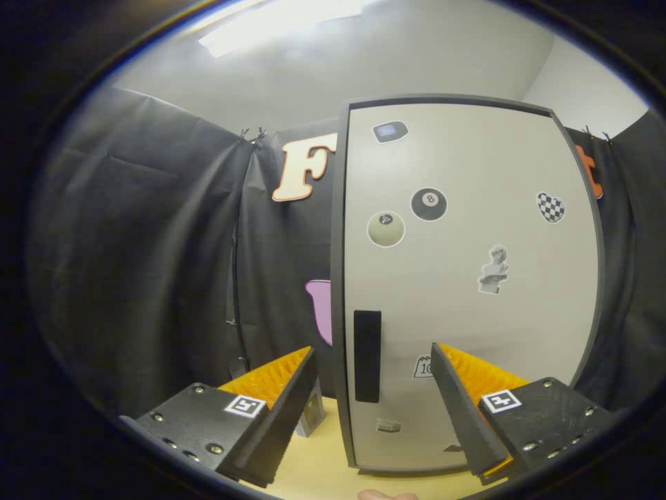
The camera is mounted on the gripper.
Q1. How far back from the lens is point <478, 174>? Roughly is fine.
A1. 0.20 m.

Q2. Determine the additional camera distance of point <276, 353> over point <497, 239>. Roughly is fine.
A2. 0.56 m.

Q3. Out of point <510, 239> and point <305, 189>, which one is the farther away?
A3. Point <305, 189>.

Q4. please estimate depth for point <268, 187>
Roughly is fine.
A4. 0.91 m.

